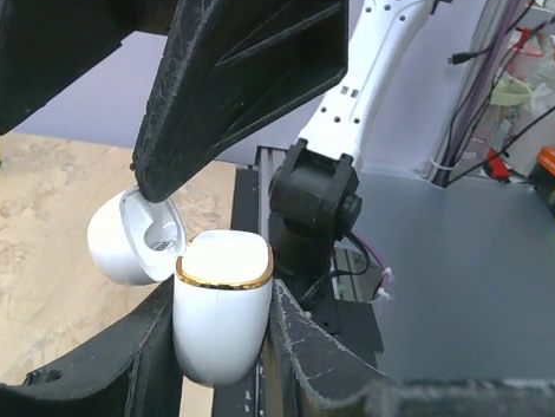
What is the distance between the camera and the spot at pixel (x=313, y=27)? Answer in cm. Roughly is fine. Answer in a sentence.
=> The depth is 14 centimeters.
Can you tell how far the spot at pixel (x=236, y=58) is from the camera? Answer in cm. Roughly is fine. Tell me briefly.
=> Estimated at 12 centimeters.
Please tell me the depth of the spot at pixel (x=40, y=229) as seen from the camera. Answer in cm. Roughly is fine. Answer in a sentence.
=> I'd say 52 centimeters.
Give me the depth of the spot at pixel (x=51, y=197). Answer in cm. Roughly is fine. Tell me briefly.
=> About 57 centimeters.
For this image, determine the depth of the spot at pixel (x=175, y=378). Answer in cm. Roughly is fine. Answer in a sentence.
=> The spot at pixel (x=175, y=378) sits about 11 centimeters away.
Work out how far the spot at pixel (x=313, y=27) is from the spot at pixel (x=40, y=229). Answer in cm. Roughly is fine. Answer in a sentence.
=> That's roughly 48 centimeters.
